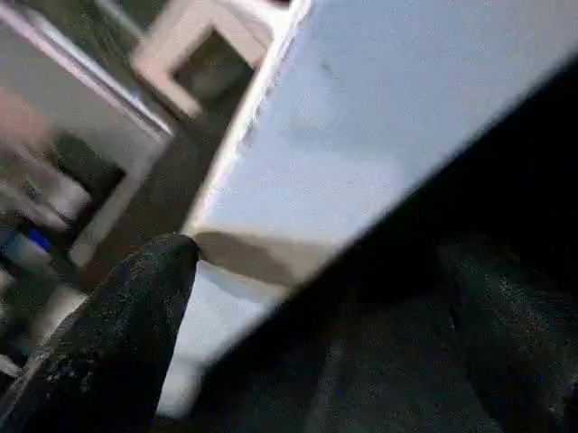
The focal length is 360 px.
- the spot at pixel <461, 372> camera range: 0.12 m
- depth at the spot at pixel <454, 353>: 0.12 m
